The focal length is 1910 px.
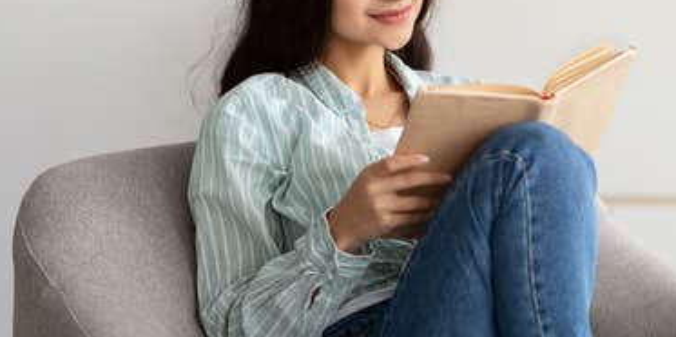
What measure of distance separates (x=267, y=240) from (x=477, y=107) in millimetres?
353

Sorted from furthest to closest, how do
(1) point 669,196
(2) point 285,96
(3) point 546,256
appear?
(1) point 669,196, (2) point 285,96, (3) point 546,256

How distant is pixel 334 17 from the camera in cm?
248

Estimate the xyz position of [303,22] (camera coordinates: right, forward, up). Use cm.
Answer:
(-4, 248, 19)

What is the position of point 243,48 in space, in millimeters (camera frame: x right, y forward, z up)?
(-125, 2554, 160)

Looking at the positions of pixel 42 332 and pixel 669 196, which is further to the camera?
pixel 669 196

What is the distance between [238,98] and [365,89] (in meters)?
0.24

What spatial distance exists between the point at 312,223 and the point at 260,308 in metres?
0.12

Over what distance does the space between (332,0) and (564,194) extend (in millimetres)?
516

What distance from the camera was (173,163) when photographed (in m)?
2.47

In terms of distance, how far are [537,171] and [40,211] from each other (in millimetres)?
605

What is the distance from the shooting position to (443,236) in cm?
211

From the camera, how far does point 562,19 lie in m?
3.85

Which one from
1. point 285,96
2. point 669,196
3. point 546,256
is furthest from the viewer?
point 669,196

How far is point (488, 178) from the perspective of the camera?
209cm

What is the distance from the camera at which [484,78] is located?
3.92 metres

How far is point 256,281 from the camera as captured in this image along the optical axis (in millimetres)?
2298

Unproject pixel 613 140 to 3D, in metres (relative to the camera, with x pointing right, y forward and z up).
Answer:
(0.56, 3.86, 0.06)

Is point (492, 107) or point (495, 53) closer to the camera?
point (492, 107)

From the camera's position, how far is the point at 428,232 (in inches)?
84.4

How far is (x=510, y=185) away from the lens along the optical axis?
6.82 ft

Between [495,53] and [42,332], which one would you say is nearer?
[42,332]

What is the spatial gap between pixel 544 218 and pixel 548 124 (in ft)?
0.42
